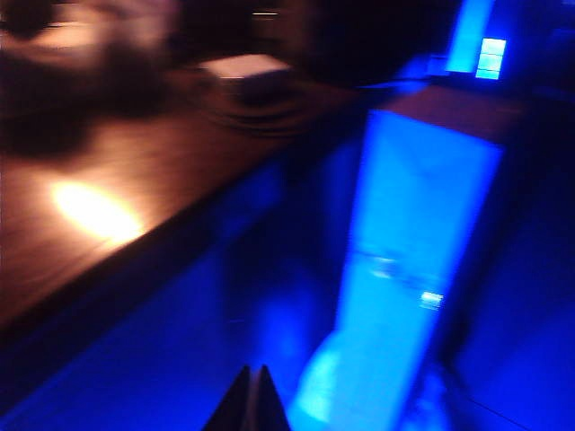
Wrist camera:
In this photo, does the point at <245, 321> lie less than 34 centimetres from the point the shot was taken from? no
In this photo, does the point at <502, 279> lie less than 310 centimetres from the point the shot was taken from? yes
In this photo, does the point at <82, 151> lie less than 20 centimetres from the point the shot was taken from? no
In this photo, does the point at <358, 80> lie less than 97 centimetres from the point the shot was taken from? yes
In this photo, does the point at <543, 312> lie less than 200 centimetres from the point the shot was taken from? yes
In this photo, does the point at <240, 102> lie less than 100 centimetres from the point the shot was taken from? yes
